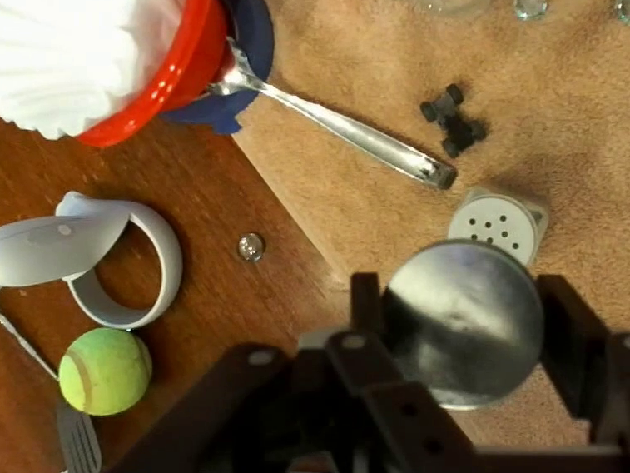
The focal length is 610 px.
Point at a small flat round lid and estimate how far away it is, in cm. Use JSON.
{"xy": [463, 328], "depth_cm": 16.3}
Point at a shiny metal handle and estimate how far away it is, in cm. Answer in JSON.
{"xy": [356, 130], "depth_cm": 39.7}
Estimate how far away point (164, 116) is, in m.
0.43
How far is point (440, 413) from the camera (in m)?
0.10
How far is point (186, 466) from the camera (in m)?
0.09
